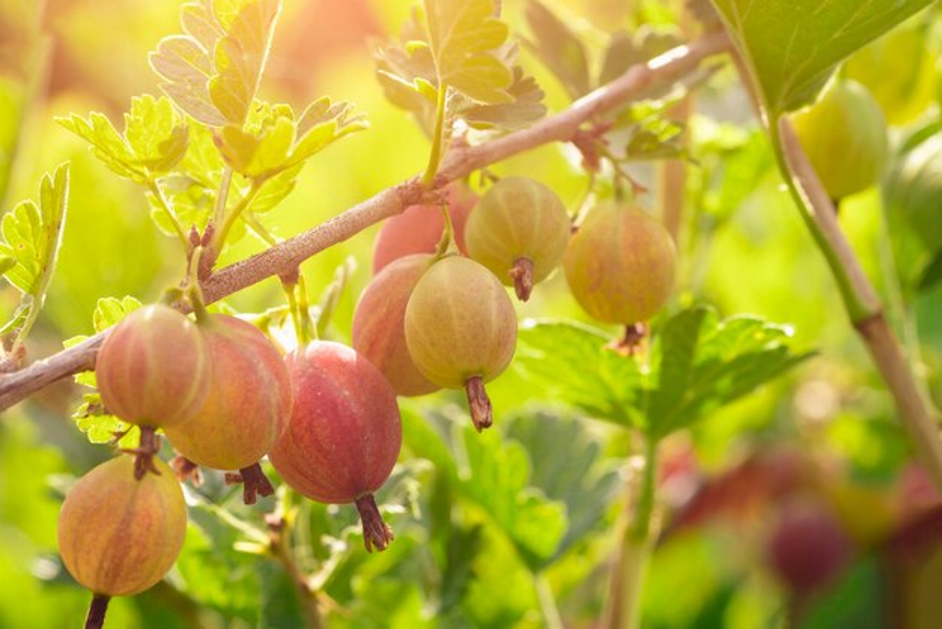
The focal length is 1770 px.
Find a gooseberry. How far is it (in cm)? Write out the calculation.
Location: (340, 432)
Endpoints: (322, 342), (367, 551)
Span in pixels = sqrt((367 - 322)^2 + (551 - 342)^2) = 214 px
Real span ≈ 2.7 cm
Depth = focal length * real span / span in pixels = 1770 * 2.7 / 214 = 22.3 cm
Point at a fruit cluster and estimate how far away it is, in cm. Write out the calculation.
Location: (467, 277)
Endpoints: (352, 331), (662, 229)
Span in pixels = sqrt((662 - 352)^2 + (331 - 229)^2) = 326 px
Real span ≈ 4.3 cm
Depth = focal length * real span / span in pixels = 1770 * 4.3 / 326 = 23.3 cm
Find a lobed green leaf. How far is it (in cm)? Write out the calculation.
Location: (668, 376)
Endpoints: (524, 373), (807, 355)
Span in pixels = sqrt((807 - 524)^2 + (373 - 355)^2) = 284 px
Real span ≈ 4.5 cm
Depth = focal length * real span / span in pixels = 1770 * 4.5 / 284 = 28.0 cm
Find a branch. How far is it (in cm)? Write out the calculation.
Location: (872, 307)
Endpoints: (781, 118), (941, 485)
Span in pixels = sqrt((941 - 781)^2 + (485 - 118)^2) = 400 px
Real span ≈ 6.0 cm
Depth = focal length * real span / span in pixels = 1770 * 6.0 / 400 = 26.6 cm
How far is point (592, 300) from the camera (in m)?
0.25
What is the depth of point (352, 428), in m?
0.22
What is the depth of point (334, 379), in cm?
22.1
